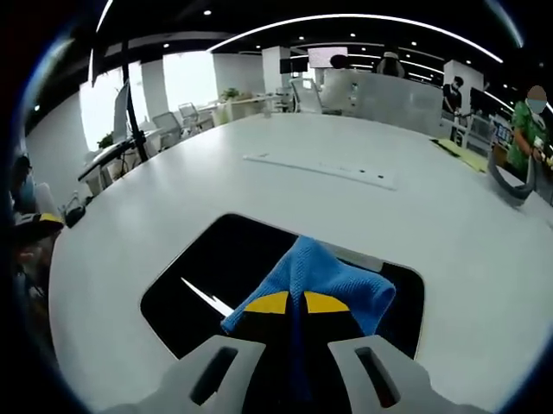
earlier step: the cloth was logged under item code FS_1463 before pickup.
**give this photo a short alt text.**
a gripper holding a blue cloth above a dark flat object on a white table in an office.

**Distance from the point seen at (324, 168) to the blue cloth seen at (324, 280)? Use a full sentence.**
The real-world distance between the blue cloth seen at (324, 280) and the point seen at (324, 168) is approximately 22.6cm.

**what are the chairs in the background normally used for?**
sitting on

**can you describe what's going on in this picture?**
a gripper with yellow-marked tips is holding a blue cloth over a dark, flat object with rounded corners on a white table. a long white strip lies further back on the table. behind it is an office-like room with chairs, bright windows, ceiling lights and a few people.

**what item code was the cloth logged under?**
FS_1463

